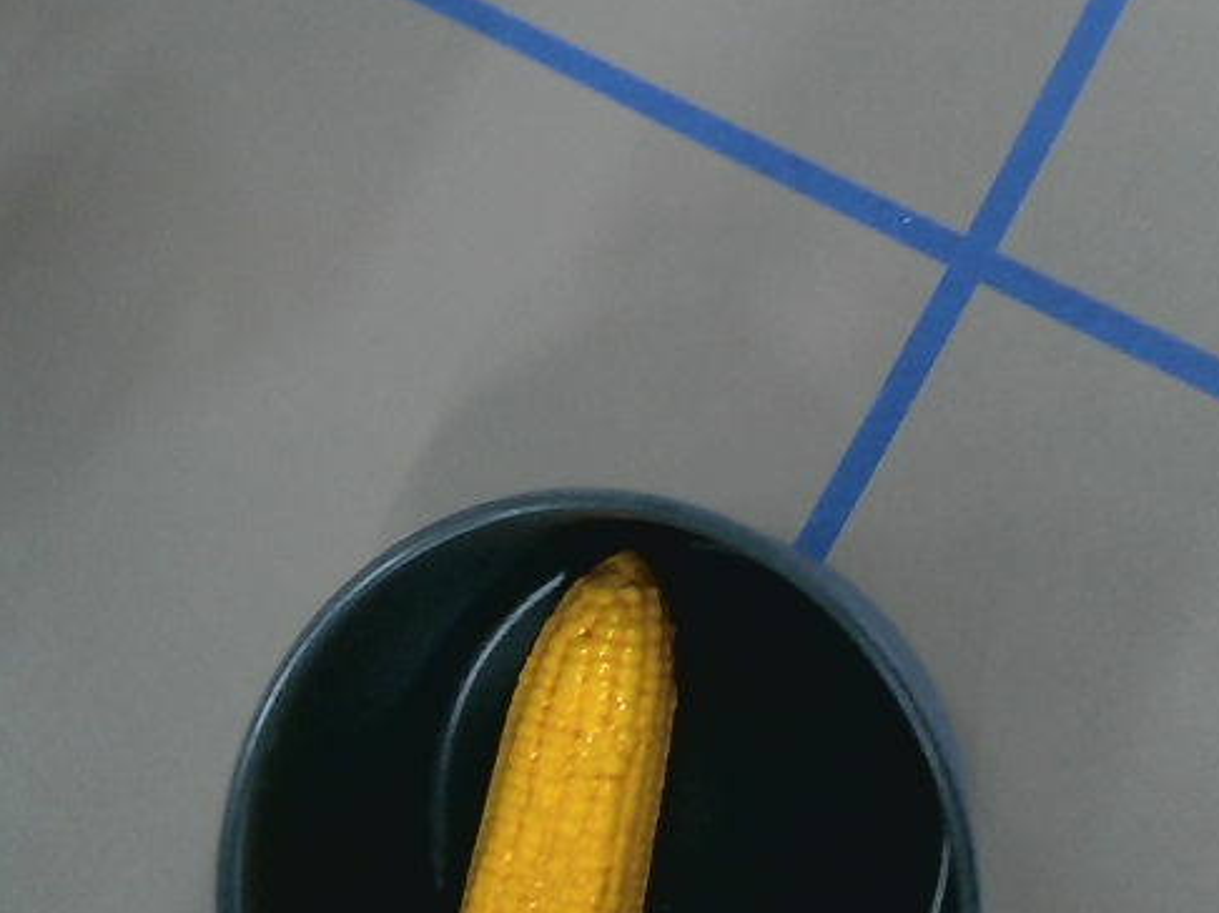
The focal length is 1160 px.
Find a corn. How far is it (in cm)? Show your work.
Position in the image: (550, 911)
Edges: (496, 763), (657, 799)
Span in pixels = √((657 − 496)² + (799 − 763)²) = 165 px
Real span ≈ 4.3 cm
Depth = focal length × real span / span in pixels = 1160 × 4.3 / 165 = 30.2 cm
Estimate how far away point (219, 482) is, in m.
0.377
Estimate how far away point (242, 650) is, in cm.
36.7
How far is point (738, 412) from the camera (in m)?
0.343
